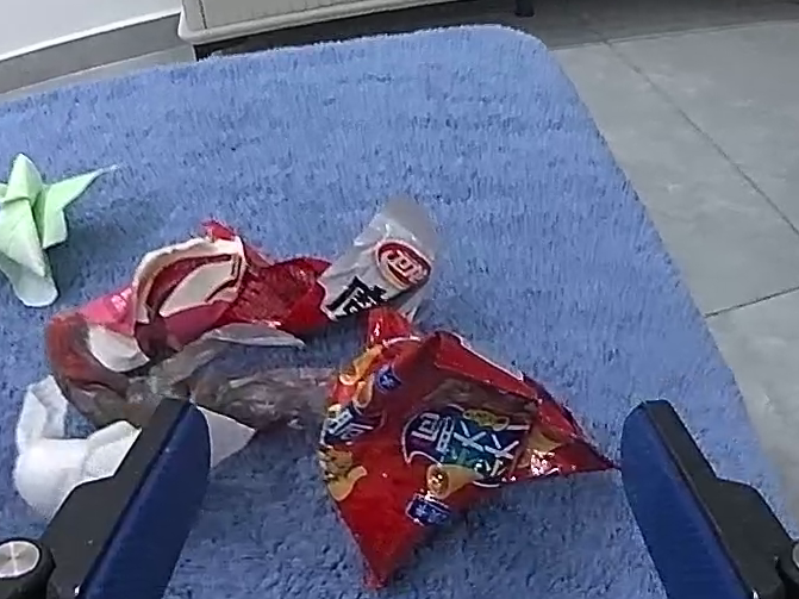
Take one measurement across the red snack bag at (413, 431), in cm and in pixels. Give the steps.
True size ≈ 5.8 cm
Opposite edges: (322, 478), (523, 375)
Size in pixels = sqrt((523 - 322)^2 + (478 - 375)^2) = 226 px
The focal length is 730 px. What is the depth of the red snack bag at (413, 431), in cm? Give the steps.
Depth = focal length * true size / size in pixels = 730 * 5.8 / 226 = 18.7 cm
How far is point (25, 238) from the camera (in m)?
0.28
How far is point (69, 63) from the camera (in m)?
1.62
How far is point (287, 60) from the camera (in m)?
0.44
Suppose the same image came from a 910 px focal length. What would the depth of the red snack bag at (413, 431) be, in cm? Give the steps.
Depth = focal length * true size / size in pixels = 910 * 5.8 / 226 = 23.4 cm
